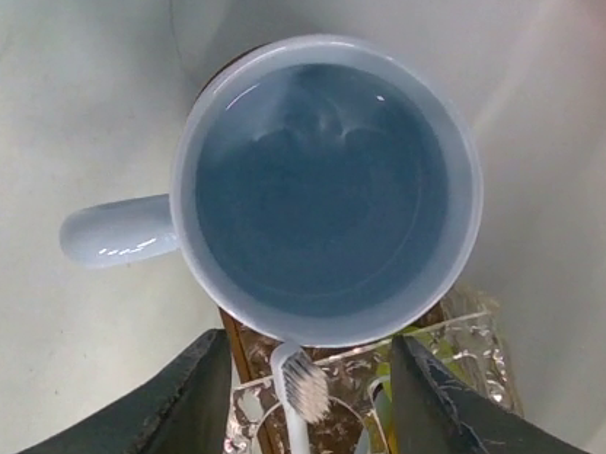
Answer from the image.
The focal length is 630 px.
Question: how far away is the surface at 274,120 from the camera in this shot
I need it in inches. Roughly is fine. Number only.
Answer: 10

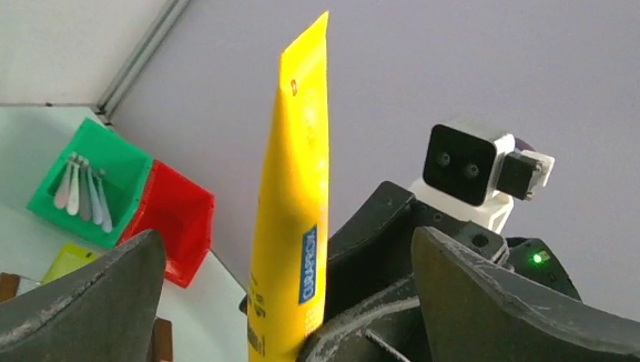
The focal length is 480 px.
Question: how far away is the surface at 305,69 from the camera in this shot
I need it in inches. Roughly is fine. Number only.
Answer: 5

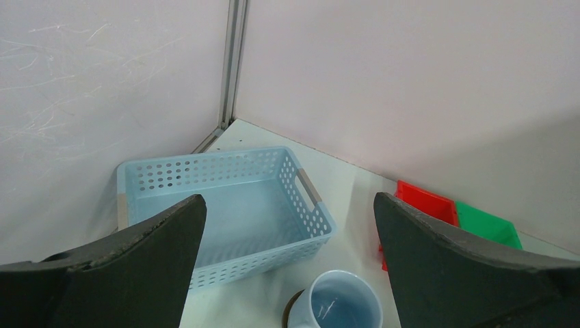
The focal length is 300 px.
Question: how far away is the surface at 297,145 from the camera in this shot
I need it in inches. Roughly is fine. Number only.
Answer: 29

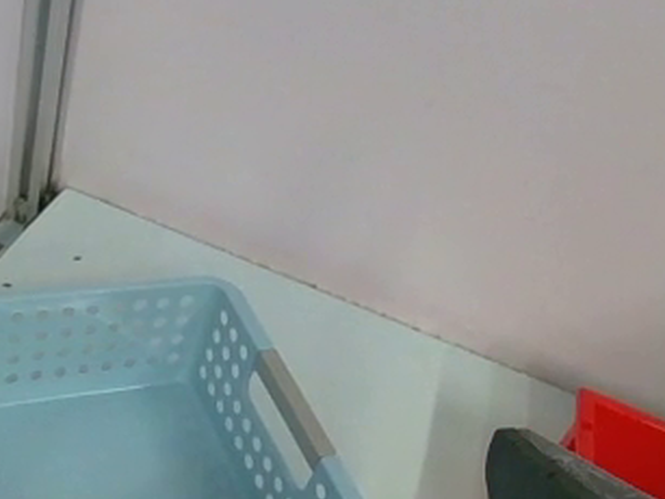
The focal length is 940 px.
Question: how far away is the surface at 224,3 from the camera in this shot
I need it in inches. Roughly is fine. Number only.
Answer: 26

